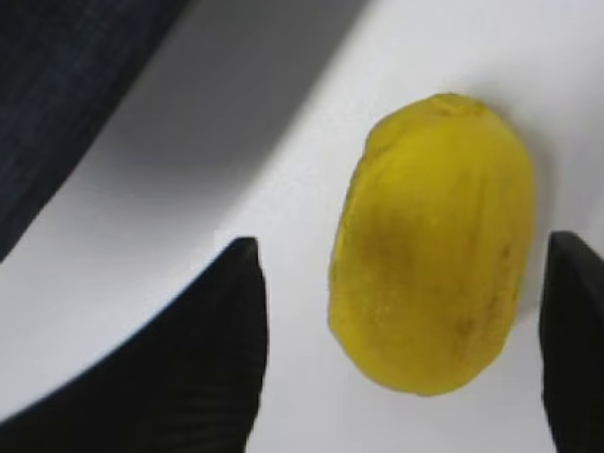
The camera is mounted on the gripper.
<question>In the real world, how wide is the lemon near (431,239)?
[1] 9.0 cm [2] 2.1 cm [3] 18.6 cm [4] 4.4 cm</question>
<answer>4</answer>
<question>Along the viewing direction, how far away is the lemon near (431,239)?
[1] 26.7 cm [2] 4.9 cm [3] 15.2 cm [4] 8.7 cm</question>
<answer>3</answer>
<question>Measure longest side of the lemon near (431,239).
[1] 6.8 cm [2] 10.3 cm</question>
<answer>1</answer>
